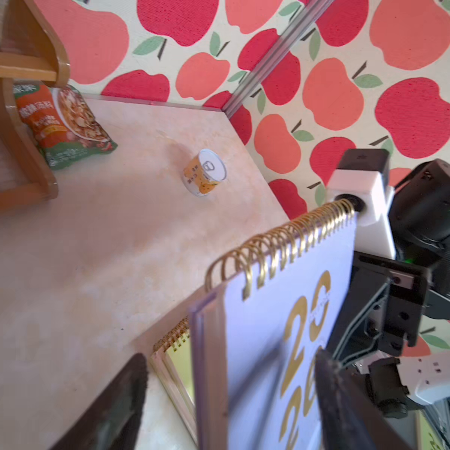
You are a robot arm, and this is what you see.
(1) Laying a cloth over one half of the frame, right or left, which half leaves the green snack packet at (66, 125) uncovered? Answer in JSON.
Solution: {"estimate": "right"}
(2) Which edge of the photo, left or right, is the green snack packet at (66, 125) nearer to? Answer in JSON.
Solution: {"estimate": "left"}
